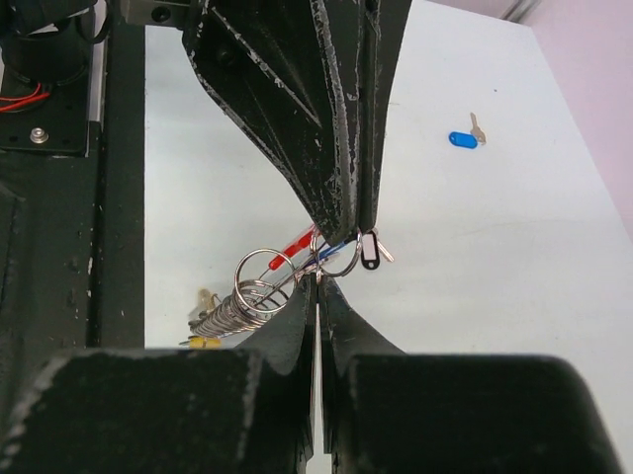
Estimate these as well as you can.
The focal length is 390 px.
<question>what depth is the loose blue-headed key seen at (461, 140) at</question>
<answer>approx. 54.6 centimetres</answer>
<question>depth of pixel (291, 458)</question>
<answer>approx. 6.7 centimetres</answer>
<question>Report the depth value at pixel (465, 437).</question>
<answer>approx. 3.0 centimetres</answer>
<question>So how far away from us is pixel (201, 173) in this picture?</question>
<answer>approx. 40.1 centimetres</answer>
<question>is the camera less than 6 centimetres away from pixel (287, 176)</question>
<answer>no</answer>
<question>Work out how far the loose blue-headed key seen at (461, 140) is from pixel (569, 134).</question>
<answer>approx. 24.8 centimetres</answer>
